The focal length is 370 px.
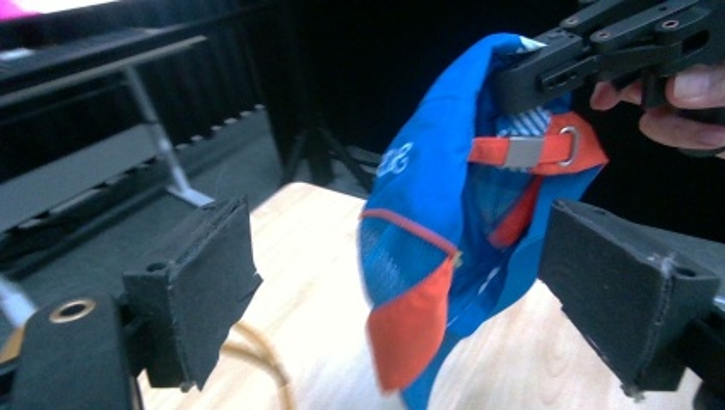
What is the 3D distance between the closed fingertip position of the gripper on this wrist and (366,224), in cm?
4.5

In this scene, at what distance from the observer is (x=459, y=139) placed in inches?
5.75

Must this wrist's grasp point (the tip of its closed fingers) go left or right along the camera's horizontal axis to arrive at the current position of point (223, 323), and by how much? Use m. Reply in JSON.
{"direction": "left", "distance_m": 0.042}

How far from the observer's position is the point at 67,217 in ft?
5.853

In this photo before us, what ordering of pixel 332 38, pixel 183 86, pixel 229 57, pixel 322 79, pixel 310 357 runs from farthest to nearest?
pixel 229 57
pixel 183 86
pixel 322 79
pixel 332 38
pixel 310 357

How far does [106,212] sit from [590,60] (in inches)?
82.87

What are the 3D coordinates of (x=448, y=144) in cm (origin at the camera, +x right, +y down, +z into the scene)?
(3.3, -2.4, 14.4)

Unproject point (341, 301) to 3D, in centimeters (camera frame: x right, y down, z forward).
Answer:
(-2.6, 11.6, 45.0)

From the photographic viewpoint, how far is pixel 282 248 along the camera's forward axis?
21.12 inches

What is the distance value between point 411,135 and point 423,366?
3.81 inches

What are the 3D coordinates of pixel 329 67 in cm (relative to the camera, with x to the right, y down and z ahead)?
(-15.0, -61.7, 165.5)

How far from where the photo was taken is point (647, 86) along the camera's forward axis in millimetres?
165

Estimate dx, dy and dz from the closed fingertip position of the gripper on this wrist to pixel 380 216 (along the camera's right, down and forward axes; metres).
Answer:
(-0.002, -0.003, 0.036)

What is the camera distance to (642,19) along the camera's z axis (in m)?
0.160

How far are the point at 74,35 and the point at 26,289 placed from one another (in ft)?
3.598

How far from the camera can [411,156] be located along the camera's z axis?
0.146 metres

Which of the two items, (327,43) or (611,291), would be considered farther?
(327,43)

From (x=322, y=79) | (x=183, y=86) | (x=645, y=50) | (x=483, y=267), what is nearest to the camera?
(x=645, y=50)

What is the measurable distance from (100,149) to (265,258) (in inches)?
53.74

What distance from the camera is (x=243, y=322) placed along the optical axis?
440mm

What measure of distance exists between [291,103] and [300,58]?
0.691ft

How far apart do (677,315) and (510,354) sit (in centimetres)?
34.5

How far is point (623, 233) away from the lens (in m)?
0.077

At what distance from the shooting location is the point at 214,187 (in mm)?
1854

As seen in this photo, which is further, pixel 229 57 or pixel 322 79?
pixel 229 57

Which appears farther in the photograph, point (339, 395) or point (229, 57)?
point (229, 57)

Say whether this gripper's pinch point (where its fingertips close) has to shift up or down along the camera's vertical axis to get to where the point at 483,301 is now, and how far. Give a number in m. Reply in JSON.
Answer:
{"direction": "down", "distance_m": 0.064}
